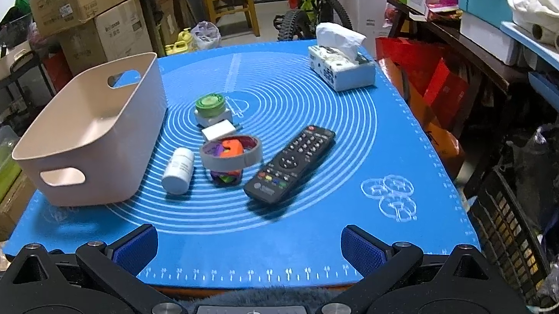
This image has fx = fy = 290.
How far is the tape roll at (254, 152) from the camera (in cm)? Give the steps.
True size ≈ 8.3 cm
Edges: (200, 158), (262, 148)
Size in the image = √((262 - 200)² + (158 - 148)²) = 63 px
Depth = focal length × true size / size in the image = 290 × 8.3 / 63 = 38.2 cm
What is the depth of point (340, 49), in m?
0.514
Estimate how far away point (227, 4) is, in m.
2.274
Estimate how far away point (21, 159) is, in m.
0.293
